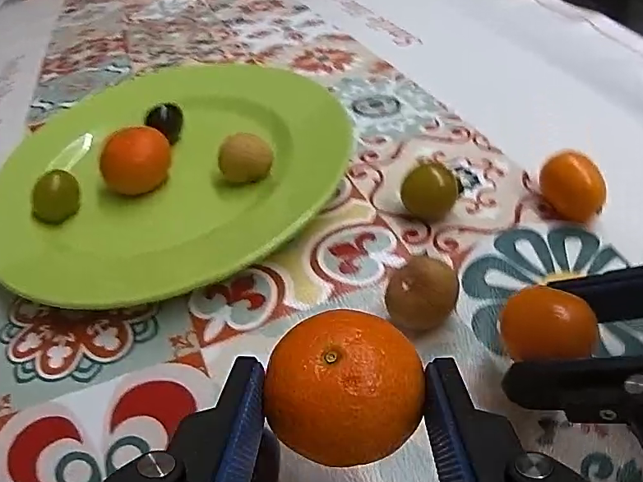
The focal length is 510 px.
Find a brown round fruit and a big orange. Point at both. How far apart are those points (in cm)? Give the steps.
Brown round fruit: pixel (424, 286), depth: about 18.3 cm
Big orange: pixel (342, 394), depth: about 10.8 cm
Offset in the image plane: about 3.4 cm
Depth offset = 18.3 - 10.8 = 7.5 cm
Straight-line distance = sqrt(offset in the image plane^2 + depth offset^2) = sqrt(3.4^2 + 7.5^2) = 8.2 cm
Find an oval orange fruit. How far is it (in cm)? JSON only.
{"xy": [543, 323], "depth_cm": 15.2}
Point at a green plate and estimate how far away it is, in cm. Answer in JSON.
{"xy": [178, 238], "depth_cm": 23.5}
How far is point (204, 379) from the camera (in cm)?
18.3
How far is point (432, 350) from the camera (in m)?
0.189
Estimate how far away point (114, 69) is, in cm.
41.3
